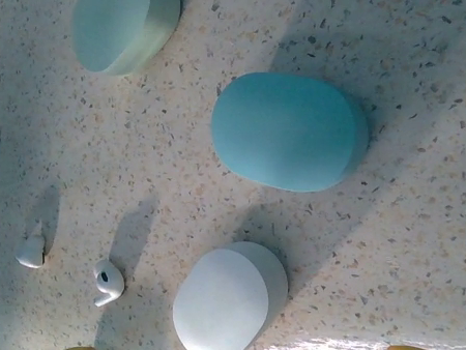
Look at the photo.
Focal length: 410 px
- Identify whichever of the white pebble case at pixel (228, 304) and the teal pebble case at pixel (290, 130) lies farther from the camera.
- the white pebble case
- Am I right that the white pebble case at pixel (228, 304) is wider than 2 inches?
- no
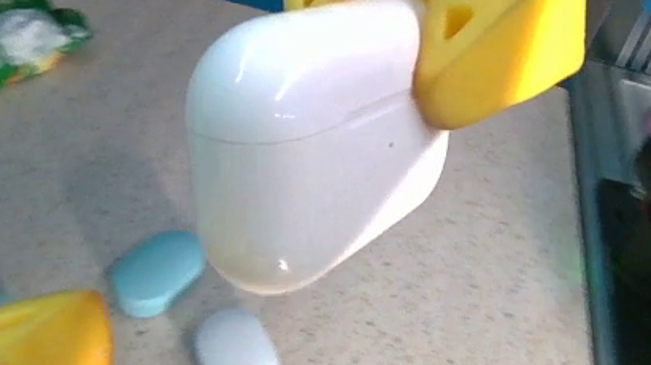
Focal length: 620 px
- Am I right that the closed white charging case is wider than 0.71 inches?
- yes
